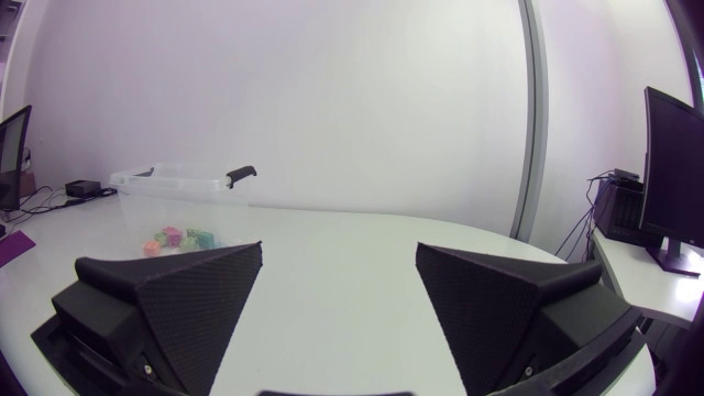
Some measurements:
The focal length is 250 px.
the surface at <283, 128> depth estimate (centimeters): 75.1
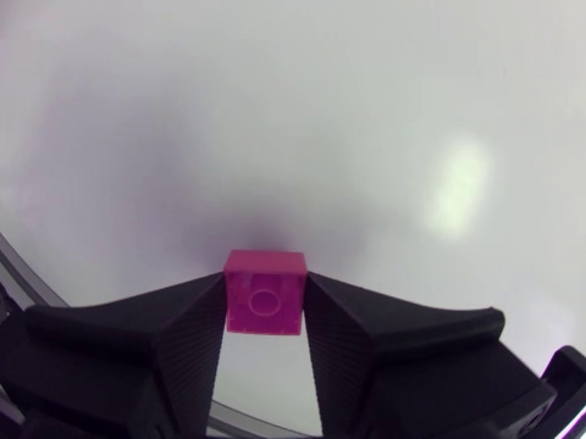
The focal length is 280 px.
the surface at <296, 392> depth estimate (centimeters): 15.5
